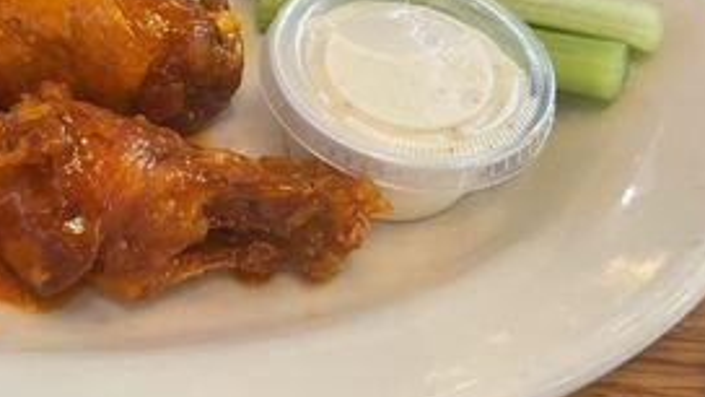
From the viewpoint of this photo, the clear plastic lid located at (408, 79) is 41.8 centimetres away.
